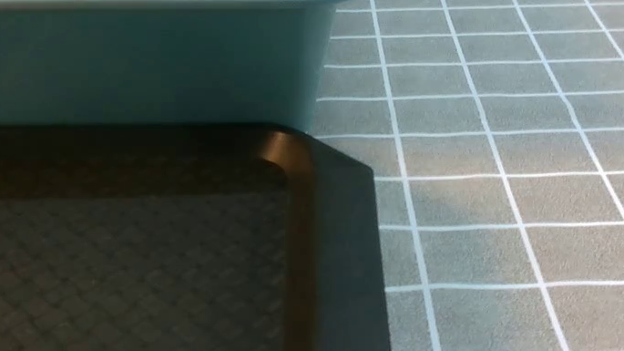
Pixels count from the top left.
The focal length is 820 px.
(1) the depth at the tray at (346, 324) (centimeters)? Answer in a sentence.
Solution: The camera sees the tray at (346, 324) at a depth of 29.1cm.
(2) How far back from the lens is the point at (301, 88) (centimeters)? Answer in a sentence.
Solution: Measured from the camera, the point at (301, 88) is 42.1cm away.
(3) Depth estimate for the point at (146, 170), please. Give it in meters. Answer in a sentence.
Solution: The camera is separated from the point at (146, 170) by 0.423m.
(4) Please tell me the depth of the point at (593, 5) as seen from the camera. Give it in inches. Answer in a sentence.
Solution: From the lens, the point at (593, 5) is about 23.3in away.
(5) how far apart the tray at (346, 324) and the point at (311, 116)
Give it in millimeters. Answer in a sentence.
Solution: The tray at (346, 324) and the point at (311, 116) are 176mm apart.
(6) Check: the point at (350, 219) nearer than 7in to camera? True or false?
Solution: False.
